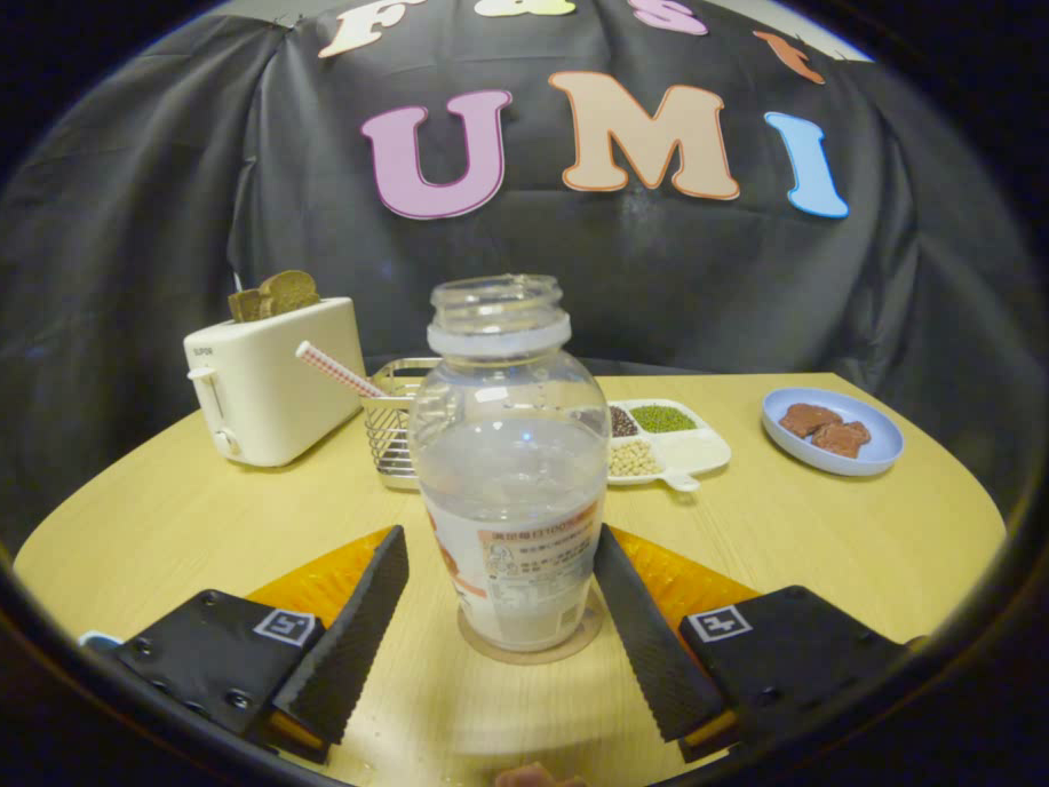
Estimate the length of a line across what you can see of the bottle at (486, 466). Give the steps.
True size ≈ 5.3 cm
Opposite edges: (416, 475), (606, 452)
Size in pixels = √((606 − 416)² + (475 − 452)²) = 191 px
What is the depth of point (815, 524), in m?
0.204
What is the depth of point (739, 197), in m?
0.494
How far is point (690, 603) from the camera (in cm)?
8.0
